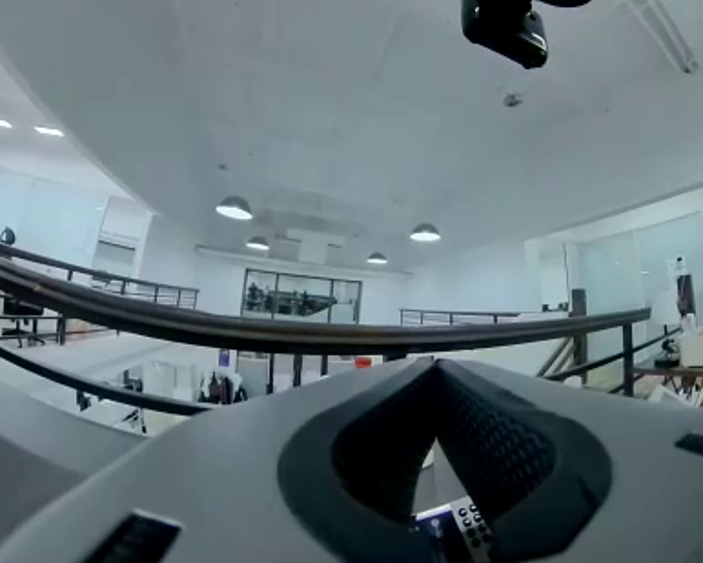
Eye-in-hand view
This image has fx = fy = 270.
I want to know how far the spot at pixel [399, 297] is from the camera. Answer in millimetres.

around 6955 mm

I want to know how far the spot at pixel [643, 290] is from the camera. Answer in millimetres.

around 2878 mm

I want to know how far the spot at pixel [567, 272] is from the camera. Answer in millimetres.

around 4173 mm

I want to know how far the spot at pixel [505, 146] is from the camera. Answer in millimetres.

around 3211 mm

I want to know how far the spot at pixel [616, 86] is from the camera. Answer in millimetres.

around 1594 mm

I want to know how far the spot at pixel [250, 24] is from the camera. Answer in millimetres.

around 2080 mm

